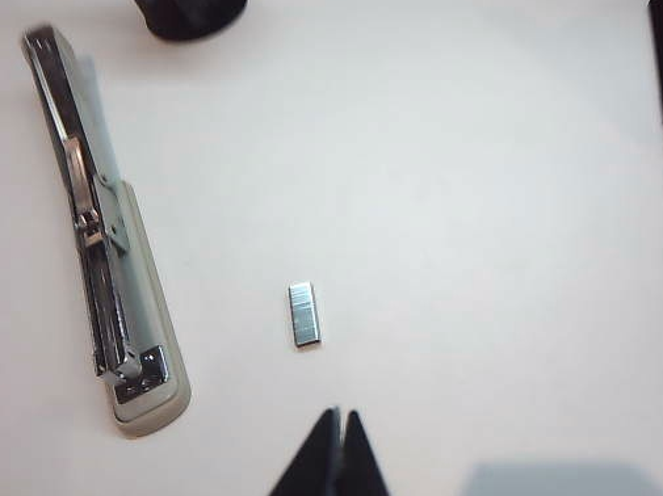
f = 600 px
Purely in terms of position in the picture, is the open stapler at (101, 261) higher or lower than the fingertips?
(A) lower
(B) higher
B

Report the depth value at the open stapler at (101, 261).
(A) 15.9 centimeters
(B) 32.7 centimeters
B

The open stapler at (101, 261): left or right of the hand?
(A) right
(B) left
B

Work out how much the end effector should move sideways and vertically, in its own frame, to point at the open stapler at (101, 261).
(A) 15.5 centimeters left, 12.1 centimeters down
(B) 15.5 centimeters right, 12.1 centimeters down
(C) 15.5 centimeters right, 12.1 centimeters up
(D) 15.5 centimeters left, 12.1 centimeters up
A

